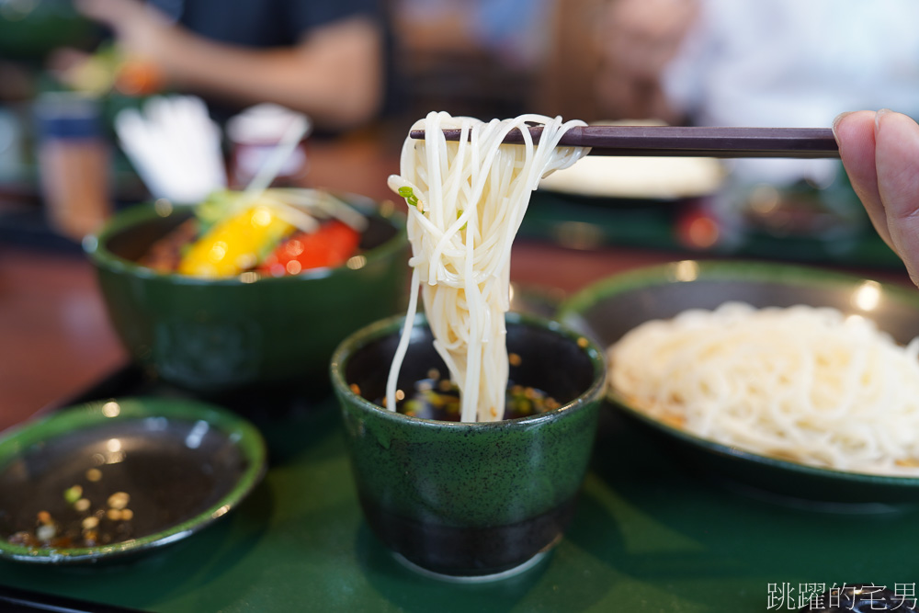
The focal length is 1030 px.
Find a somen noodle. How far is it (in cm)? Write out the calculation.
Position in the image: (469, 242)
Opposite edges: (460, 418), (482, 123)
Size in the image = sqrt((482 - 460)^2 + (418 - 123)^2) = 296 px
True size ≈ 9.8 cm
Distance = focal length * true size / size in the image = 1030 * 9.8 / 296 = 34.1 cm
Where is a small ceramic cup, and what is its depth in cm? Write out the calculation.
Position in the image: (474, 462)
Opposite edges: (351, 462), (592, 440)
Size in the image = sqrt((592 - 351)^2 + (462 - 440)^2) = 242 px
True size ≈ 7.9 cm
Distance = focal length * true size / size in the image = 1030 * 7.9 / 242 = 33.6 cm
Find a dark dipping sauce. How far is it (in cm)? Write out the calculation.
Position in the image: (450, 403)
Opposite edges: (377, 400), (561, 405)
Size in the image = sqrt((561 - 377)^2 + (405 - 400)^2) = 184 px
True size ≈ 6.9 cm
Distance = focal length * true size / size in the image = 1030 * 6.9 / 184 = 38.6 cm
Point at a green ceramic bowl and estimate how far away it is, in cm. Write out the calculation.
Position in the image: (243, 307)
Opposite edges: (108, 307), (401, 304)
Size in the image = sqrt((401 - 108)^2 + (307 - 304)^2) = 293 px
True size ≈ 11.8 cm
Distance = focal length * true size / size in the image = 1030 * 11.8 / 293 = 41.5 cm
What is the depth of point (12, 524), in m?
0.36
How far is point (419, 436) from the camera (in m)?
0.32
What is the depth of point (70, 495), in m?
0.38
